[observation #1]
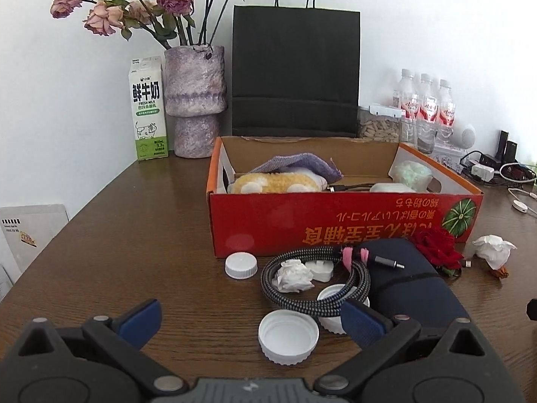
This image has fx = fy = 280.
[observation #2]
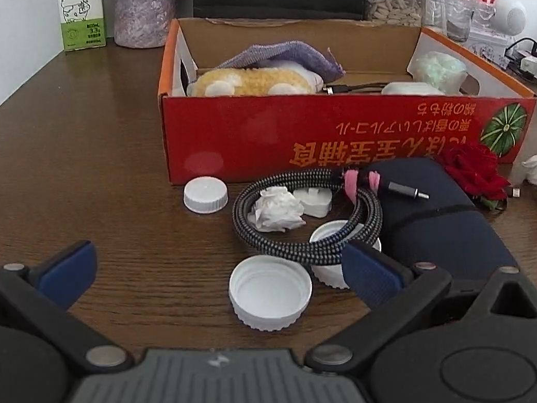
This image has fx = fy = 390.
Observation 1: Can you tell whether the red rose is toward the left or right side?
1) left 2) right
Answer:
2
